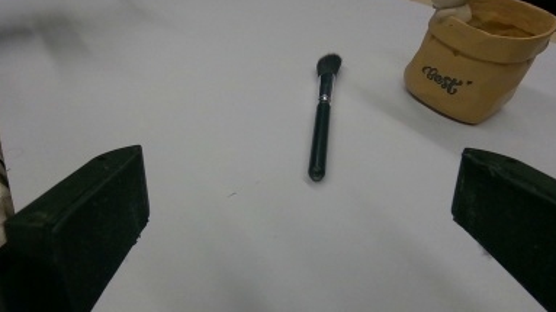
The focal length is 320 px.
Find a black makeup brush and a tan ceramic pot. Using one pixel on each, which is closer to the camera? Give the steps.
Black makeup brush: pixel (330, 63), depth: about 30.1 cm
Tan ceramic pot: pixel (472, 61), depth: about 22.2 cm
Comparison: 22.2 < 30.1
Closer: tan ceramic pot
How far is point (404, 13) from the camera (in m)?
0.411
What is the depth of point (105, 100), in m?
0.290
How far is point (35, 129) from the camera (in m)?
0.262
